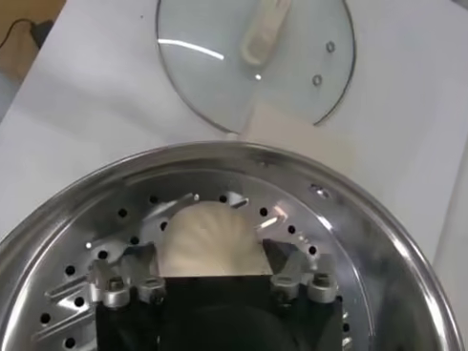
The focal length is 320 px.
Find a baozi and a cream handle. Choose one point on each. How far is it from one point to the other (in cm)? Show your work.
Baozi: at (209, 234), depth ≈ 22.6 cm
Cream handle: at (265, 29), depth ≈ 38.9 cm
Gap in the image plane ≈ 23.9 cm
Depth gap = 38.9 − 22.6 = 16.3 cm
Straight-line distance = √(gap in the image plane² + depth gap²) = √(23.9² + 16.3²) = 28.9 cm
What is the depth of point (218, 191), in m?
0.26
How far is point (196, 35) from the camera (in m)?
0.41
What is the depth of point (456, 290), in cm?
43.3
